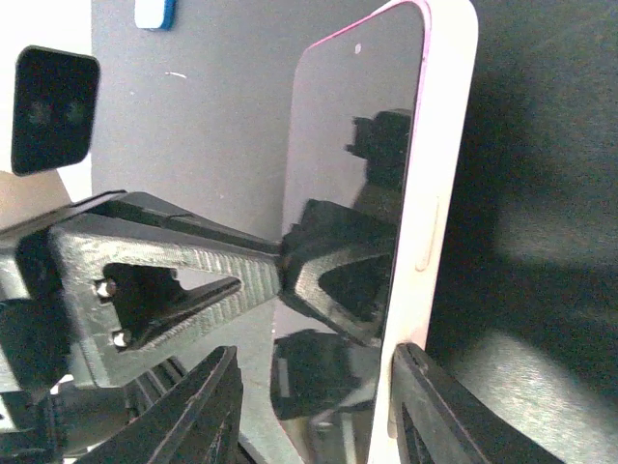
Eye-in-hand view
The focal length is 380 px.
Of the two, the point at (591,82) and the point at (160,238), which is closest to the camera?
point at (591,82)
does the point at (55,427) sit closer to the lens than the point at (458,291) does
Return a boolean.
False
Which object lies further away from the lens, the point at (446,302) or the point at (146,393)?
point at (146,393)
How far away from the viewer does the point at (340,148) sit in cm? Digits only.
11.4
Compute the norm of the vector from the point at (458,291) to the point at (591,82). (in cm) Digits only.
6.2
